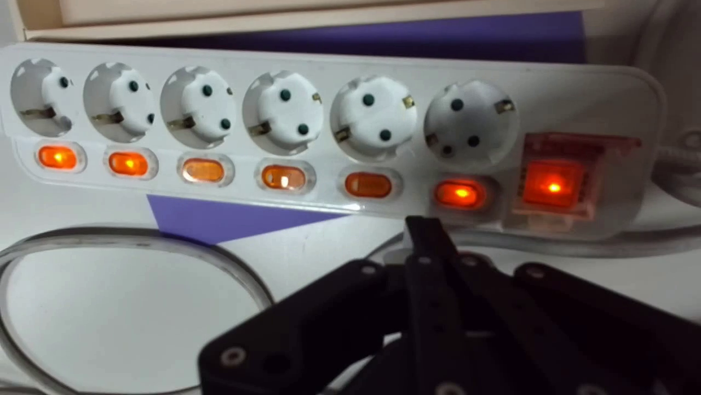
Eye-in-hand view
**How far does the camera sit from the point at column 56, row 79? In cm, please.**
21.9 centimetres or so.

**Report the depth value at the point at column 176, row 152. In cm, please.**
About 20.2 centimetres.

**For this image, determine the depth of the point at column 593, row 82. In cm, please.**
16.0 centimetres.

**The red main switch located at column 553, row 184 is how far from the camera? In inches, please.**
Depth: 6.9 inches.

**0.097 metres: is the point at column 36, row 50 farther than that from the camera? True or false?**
true

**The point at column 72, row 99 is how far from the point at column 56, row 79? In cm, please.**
About 1.3 centimetres, straight-line.

